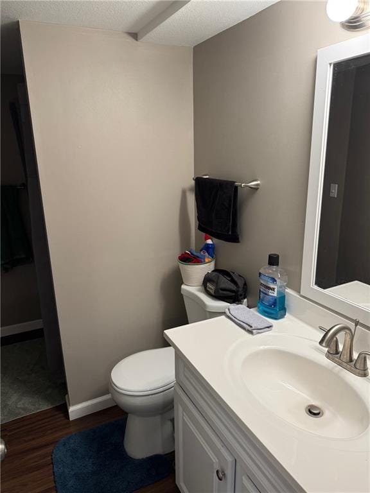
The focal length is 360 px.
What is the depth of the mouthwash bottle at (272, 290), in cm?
146.7
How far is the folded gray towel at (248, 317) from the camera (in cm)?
142.6
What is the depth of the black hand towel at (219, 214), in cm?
175.4
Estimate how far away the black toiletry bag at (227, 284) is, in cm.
171.6
